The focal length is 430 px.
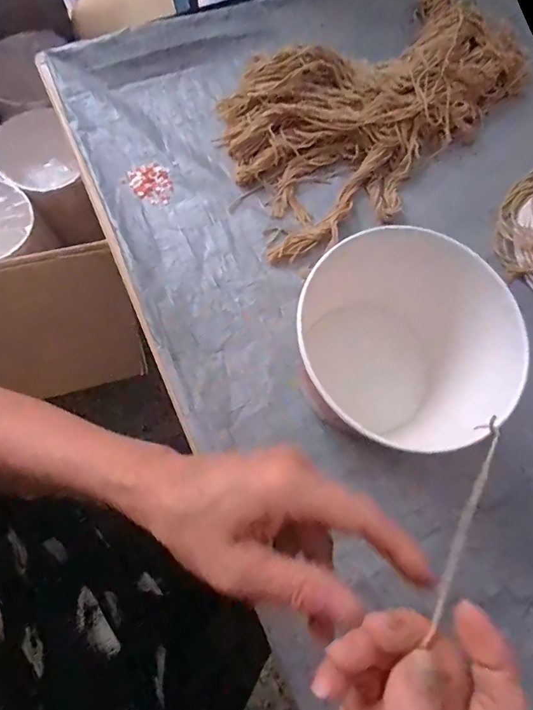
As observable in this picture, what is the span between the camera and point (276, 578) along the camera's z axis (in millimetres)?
222

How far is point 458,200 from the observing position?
1.640ft

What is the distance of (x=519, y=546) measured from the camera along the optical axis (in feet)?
1.334

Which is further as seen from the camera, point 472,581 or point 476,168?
point 476,168

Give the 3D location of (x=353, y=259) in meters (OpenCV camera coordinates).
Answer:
(0.076, -0.083, 0.374)

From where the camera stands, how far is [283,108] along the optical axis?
472mm

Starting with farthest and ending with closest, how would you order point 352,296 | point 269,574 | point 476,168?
1. point 476,168
2. point 352,296
3. point 269,574

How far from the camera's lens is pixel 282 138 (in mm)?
475

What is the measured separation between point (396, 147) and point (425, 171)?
0.158 feet

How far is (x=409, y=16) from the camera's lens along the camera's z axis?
0.574 meters

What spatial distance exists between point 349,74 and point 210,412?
41.9 centimetres

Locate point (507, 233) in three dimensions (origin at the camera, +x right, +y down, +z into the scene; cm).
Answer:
(27.0, -13.7, 48.3)

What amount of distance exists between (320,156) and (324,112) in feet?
0.147

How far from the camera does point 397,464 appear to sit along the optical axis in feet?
1.271

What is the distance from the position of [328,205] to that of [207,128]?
17.2cm

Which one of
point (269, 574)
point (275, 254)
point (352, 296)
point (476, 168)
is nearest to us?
point (269, 574)

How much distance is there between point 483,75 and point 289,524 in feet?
1.803

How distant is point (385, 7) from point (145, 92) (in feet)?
1.127

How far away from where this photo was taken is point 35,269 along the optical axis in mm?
646

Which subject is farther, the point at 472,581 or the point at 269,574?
the point at 472,581

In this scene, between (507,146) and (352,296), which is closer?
(352,296)

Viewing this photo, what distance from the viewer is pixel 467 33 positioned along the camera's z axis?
49.0 centimetres

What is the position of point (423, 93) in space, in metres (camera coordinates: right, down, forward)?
(0.177, -0.295, 0.478)
